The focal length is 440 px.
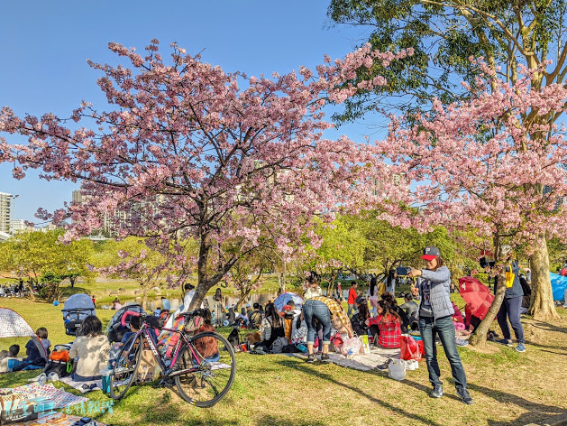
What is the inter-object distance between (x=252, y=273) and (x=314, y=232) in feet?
46.2

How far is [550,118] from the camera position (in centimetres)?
1365

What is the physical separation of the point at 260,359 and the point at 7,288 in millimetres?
38136

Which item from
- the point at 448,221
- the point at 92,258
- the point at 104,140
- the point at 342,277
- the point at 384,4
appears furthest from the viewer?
the point at 342,277

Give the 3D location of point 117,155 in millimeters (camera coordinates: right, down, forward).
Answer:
(-2736, -944, 7201)

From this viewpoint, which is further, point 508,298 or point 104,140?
point 508,298

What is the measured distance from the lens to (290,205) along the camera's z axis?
8140mm

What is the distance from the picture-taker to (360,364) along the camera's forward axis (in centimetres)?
805

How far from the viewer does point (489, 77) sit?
1369 cm

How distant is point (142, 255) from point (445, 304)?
5.60 meters

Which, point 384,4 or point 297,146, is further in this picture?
point 384,4

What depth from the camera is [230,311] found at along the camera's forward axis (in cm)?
1981

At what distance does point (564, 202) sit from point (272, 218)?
9422 millimetres

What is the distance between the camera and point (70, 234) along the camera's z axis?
6973mm

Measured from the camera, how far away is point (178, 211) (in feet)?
28.1

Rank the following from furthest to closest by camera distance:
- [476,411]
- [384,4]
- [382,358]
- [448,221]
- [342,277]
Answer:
1. [342,277]
2. [384,4]
3. [448,221]
4. [382,358]
5. [476,411]

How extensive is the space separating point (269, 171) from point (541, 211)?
308 inches

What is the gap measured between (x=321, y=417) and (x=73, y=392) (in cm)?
361

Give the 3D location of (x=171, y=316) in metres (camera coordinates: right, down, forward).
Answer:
(-1.93, 1.78, 7.51)

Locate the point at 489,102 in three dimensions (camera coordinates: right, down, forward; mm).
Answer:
(5417, -2911, 11444)

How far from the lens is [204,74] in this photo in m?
7.21

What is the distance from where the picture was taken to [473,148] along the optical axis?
10.8 m

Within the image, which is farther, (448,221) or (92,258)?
(92,258)
